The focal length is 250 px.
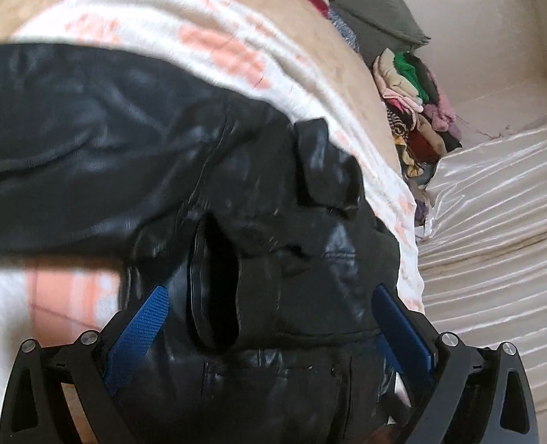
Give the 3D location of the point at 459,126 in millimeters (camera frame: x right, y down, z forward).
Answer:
(1818, -927, 1795)

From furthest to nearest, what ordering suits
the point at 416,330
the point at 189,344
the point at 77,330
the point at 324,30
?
the point at 324,30, the point at 189,344, the point at 77,330, the point at 416,330

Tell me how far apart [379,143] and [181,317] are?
90.4cm

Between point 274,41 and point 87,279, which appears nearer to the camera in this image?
point 87,279

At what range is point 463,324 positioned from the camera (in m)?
1.27

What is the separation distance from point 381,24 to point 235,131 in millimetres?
1976

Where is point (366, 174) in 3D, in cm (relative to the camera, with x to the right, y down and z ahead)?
(22.2, -11.4, 56.4)

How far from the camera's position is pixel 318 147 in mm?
312

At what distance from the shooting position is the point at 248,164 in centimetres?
22.2

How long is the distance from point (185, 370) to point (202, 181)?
0.441 feet

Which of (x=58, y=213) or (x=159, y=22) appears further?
(x=159, y=22)

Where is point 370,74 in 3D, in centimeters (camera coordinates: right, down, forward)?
(69.2, -104.0, 144.8)

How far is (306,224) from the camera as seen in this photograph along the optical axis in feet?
0.85

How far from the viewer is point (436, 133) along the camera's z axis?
1559mm

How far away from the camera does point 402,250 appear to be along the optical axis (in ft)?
2.22

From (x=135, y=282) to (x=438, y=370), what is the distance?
0.497 feet

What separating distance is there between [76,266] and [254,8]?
24.43 inches

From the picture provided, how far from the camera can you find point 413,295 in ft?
2.22

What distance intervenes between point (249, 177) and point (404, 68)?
1.79 meters

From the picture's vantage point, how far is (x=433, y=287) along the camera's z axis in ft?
5.08

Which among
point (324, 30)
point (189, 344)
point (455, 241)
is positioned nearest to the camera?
point (189, 344)

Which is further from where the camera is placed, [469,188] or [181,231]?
[469,188]

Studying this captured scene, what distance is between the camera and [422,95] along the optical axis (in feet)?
4.56
